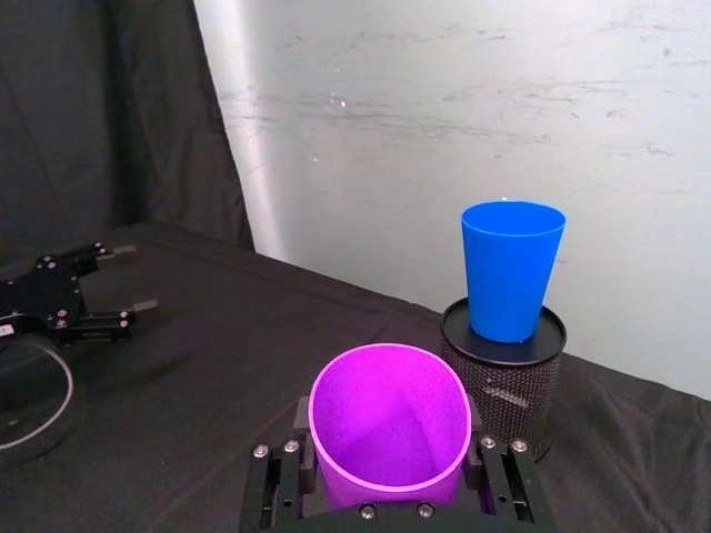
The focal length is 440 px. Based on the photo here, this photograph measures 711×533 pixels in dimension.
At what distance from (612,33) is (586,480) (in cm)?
51.9

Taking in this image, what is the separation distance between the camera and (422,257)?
0.85 metres

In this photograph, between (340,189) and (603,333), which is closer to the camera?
(603,333)

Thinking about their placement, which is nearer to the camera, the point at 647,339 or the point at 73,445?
the point at 73,445

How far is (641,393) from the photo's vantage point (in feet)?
1.21

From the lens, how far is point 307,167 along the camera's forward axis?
94.1 cm

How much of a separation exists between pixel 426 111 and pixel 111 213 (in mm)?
601

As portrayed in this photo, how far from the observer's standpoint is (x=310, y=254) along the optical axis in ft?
3.47

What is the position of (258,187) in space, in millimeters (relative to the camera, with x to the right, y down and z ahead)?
(-233, -194, 1057)

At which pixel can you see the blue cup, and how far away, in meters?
(509, 267), 0.259 meters

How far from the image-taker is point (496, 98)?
0.65m

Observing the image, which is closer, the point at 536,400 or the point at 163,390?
the point at 536,400

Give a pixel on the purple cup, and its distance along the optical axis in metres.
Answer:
[389,428], 0.171 metres

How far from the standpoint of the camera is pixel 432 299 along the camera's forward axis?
878mm

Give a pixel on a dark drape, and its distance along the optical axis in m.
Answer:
(100, 111), 0.760 m

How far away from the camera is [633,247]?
61.4 cm

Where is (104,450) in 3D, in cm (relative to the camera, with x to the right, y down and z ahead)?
(-20.3, 14.9, 35.2)

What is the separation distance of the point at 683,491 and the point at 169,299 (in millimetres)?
548

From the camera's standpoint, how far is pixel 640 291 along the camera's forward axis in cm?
63.2

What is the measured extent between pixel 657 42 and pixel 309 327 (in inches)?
20.73
